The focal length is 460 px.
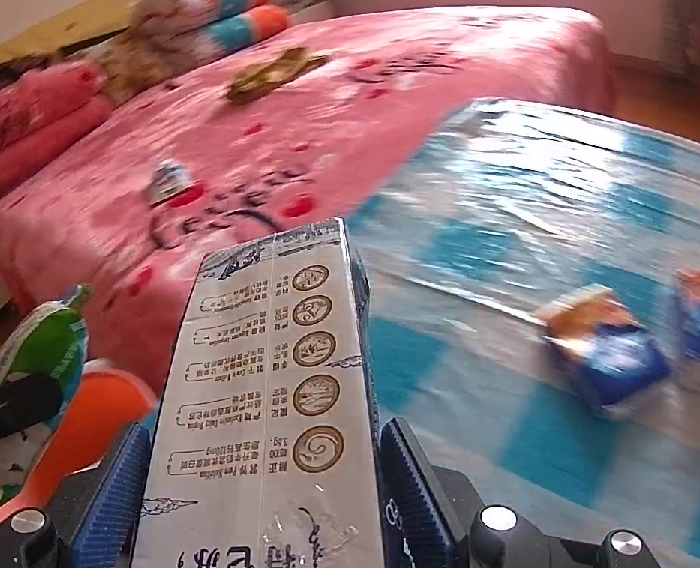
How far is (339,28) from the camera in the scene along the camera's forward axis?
170.2 cm

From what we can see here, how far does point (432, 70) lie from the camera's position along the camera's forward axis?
0.928 meters

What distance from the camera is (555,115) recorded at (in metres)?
0.451

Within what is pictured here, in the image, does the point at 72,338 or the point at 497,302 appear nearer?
the point at 72,338

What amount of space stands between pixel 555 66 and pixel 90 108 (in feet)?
5.195

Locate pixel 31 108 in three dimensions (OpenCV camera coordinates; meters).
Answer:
(-1.091, -0.657, 1.271)

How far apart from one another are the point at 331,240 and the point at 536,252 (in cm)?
21.1

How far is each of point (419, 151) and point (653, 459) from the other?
336mm

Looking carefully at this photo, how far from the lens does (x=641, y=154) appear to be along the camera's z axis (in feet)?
1.218

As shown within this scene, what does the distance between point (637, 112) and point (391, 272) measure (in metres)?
1.969

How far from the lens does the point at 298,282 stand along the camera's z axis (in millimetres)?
132

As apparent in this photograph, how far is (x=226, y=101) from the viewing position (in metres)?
1.142

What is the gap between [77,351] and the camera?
0.507ft

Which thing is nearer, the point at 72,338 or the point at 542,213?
the point at 72,338

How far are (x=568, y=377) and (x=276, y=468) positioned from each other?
0.195m

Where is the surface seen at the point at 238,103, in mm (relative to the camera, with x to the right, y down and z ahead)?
(-275, -479, 1124)

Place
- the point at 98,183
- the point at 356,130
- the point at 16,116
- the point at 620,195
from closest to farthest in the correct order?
the point at 620,195 < the point at 356,130 < the point at 98,183 < the point at 16,116

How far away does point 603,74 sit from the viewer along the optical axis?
129.6cm

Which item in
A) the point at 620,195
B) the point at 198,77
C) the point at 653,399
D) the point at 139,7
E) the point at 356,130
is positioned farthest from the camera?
the point at 139,7

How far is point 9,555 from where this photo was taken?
0.170 feet

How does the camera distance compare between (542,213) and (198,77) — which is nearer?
(542,213)

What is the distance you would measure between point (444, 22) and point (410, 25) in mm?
120

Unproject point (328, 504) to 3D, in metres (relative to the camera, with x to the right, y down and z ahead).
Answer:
(-0.003, 0.043, 0.083)
